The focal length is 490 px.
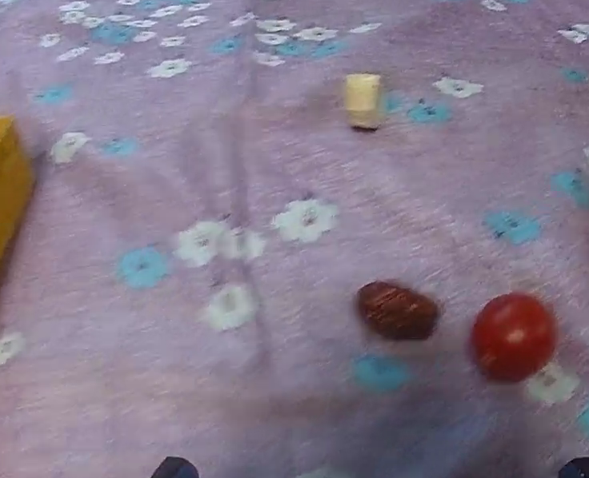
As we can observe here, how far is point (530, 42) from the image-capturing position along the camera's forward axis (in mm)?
317

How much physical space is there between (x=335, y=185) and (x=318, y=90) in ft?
0.248

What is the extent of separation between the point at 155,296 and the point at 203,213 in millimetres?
44

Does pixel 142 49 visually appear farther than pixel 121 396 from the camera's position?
Yes

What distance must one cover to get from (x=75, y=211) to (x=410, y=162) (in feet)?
0.533

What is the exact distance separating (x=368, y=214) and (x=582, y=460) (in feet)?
0.446

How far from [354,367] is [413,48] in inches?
8.91

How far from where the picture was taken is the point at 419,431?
0.478ft

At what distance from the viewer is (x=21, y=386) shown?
0.553 feet

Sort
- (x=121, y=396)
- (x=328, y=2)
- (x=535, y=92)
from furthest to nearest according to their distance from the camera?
(x=328, y=2)
(x=535, y=92)
(x=121, y=396)

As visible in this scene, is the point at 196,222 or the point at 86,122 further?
the point at 86,122

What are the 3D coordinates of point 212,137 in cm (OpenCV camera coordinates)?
(-4.2, -5.3, 24.6)

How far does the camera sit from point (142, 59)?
0.319 meters

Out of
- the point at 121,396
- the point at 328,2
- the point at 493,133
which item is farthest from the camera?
the point at 328,2

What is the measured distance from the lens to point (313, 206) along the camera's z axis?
0.210 m

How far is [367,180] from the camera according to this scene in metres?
0.219

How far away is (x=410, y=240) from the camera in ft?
0.640

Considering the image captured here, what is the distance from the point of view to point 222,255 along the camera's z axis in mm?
197

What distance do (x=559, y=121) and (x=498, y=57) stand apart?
2.96 inches

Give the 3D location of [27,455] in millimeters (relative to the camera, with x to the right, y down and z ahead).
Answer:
(-102, 73, 150)

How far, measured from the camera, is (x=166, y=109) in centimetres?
27.1

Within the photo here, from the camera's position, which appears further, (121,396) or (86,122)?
(86,122)

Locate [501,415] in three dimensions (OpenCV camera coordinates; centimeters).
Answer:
(6.8, 5.8, 14.6)
